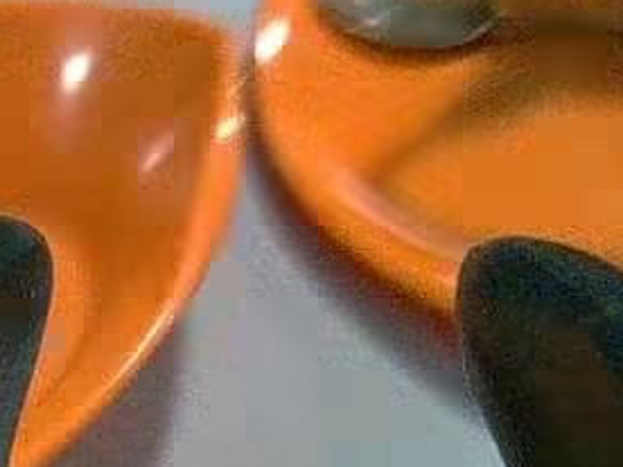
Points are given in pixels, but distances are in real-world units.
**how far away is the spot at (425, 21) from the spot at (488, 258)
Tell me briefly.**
~21.0 cm

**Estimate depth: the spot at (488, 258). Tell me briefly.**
The depth is 10.0 cm.

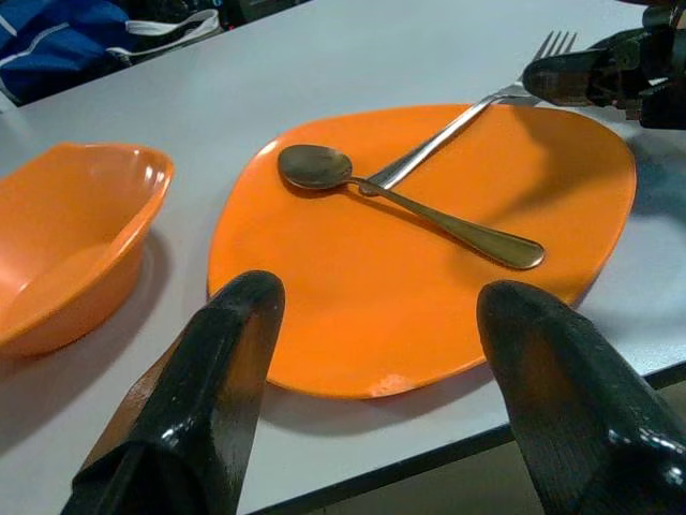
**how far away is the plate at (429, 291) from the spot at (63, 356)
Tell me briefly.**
~20.5 cm

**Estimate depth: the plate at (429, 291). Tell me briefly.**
The depth is 20.2 cm.

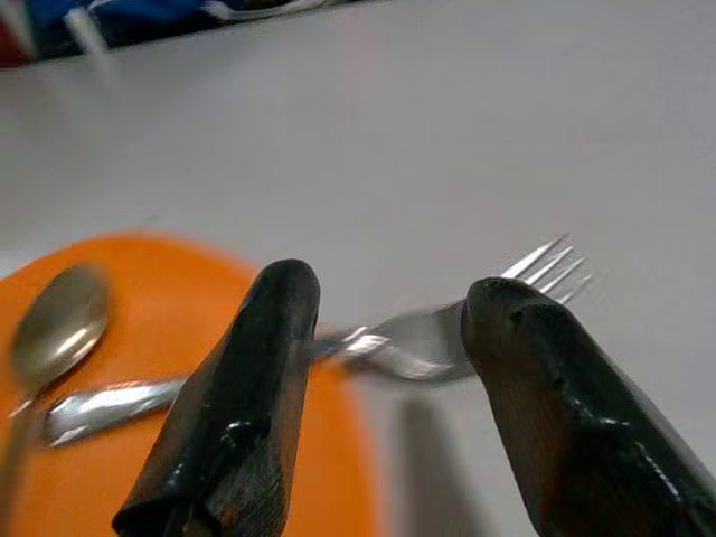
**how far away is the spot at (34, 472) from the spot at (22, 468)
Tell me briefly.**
~0.5 cm

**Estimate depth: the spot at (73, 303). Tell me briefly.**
The depth is 18.6 cm.

